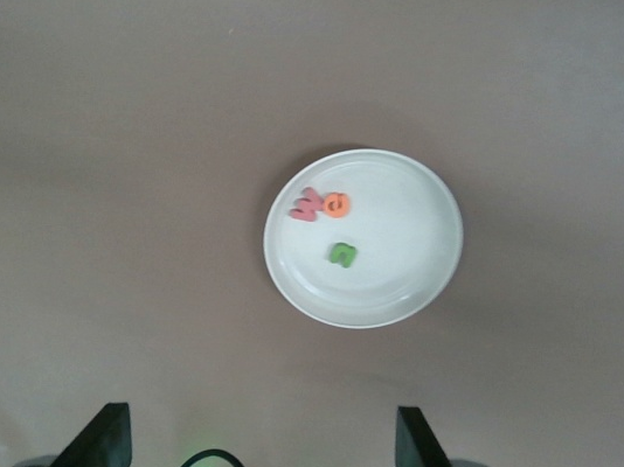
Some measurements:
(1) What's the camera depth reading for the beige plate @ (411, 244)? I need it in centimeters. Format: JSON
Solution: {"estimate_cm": 47.8}
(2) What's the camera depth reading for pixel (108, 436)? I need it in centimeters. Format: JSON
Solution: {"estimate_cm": 12.7}
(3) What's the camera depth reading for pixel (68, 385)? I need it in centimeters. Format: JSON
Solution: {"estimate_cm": 56.7}
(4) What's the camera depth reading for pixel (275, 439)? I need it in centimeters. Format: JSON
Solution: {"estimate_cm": 59.6}
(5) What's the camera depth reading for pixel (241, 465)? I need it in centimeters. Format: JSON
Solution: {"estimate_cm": 61.3}
